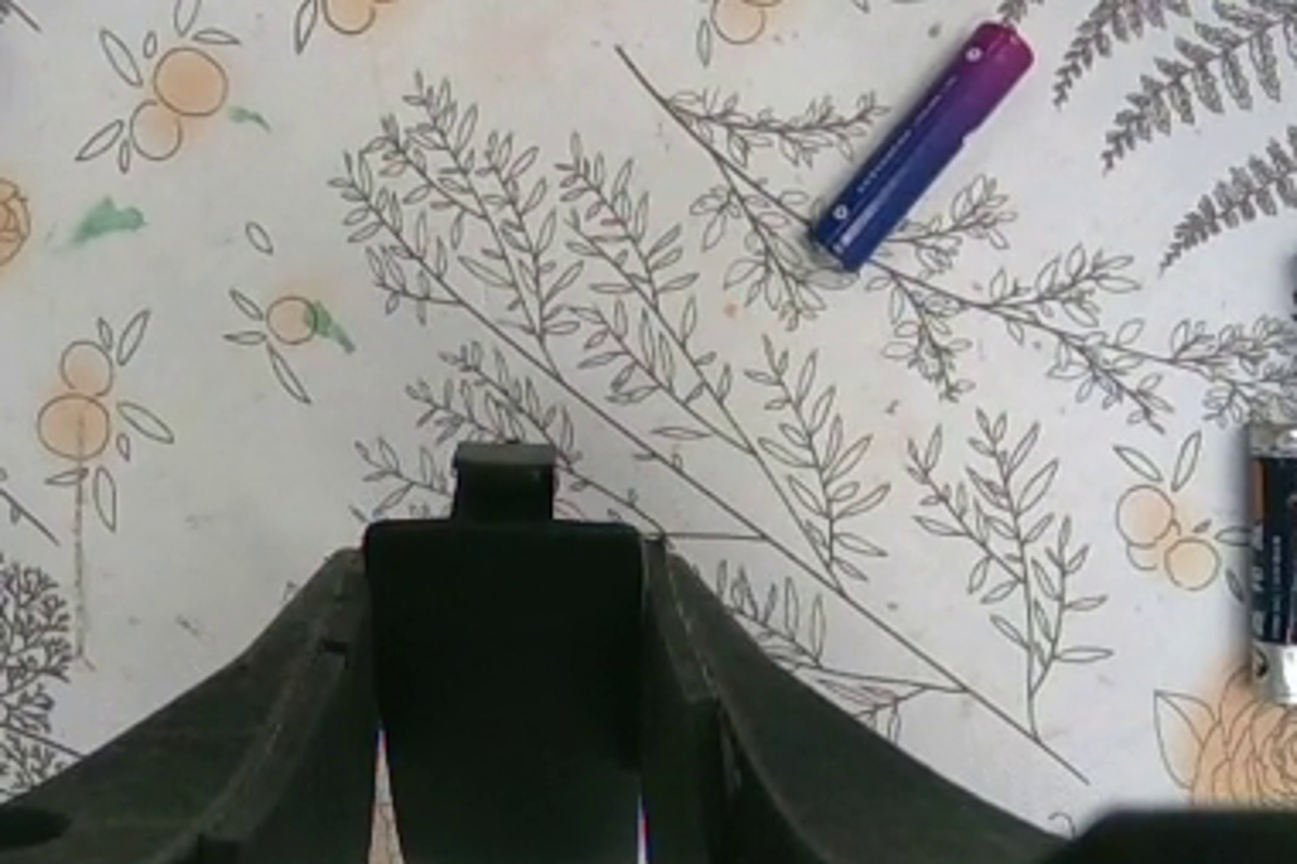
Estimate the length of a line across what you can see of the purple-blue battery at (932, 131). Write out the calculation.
Real span ≈ 4.3 cm
Endpoints: (831, 254), (1017, 31)
Span in pixels = √((1017 - 831)² + (254 - 31)²) = 290 px
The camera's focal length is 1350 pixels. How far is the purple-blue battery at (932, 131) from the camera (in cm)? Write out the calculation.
Distance from the camera = focal length · real span / span in pixels = 1350 · 4.3 / 290 = 20.0 cm
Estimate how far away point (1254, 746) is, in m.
0.21
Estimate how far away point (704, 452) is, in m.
0.22
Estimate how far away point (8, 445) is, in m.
0.23
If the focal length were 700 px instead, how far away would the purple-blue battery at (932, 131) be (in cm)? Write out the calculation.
Distance from the camera = focal length · real span / span in pixels = 700 · 4.3 / 290 = 10.4 cm
